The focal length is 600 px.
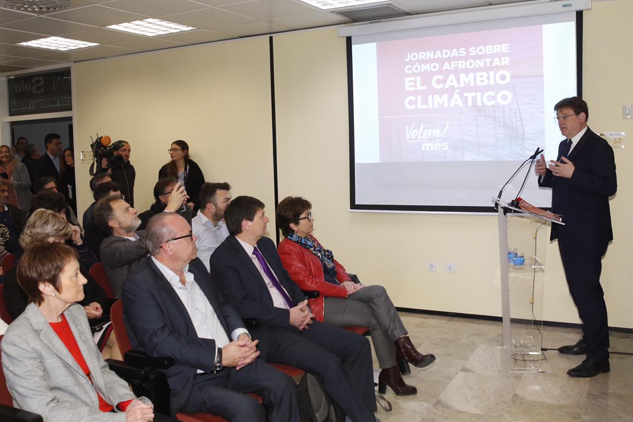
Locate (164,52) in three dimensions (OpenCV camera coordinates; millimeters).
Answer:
(-1829, -1909, 7185)

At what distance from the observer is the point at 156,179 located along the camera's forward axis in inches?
292

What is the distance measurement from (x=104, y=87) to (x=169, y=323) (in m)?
5.77

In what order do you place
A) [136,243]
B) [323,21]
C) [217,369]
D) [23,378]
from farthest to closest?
1. [323,21]
2. [136,243]
3. [217,369]
4. [23,378]

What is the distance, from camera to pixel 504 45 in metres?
5.29

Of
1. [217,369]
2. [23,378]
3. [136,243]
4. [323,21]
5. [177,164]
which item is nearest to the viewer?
[23,378]

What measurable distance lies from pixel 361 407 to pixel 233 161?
4244 millimetres

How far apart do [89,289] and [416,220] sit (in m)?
3.28

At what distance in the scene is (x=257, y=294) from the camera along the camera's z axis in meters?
3.28

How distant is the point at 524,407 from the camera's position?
364 cm

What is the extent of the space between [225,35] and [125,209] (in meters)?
3.39

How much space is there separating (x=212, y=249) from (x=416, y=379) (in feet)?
5.43

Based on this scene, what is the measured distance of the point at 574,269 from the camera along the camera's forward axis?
413 centimetres

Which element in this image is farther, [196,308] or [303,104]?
[303,104]

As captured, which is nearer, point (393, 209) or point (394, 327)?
point (394, 327)

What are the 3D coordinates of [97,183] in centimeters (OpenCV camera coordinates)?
(-180, -23, 499)

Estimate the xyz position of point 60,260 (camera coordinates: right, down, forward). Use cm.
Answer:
(-95, 18, 226)

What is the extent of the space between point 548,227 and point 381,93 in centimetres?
229

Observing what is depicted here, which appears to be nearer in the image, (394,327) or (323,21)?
(394,327)

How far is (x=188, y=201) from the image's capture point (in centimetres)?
692

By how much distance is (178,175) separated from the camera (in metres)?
6.91

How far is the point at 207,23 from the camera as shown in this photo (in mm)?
5886

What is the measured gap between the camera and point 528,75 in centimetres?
520
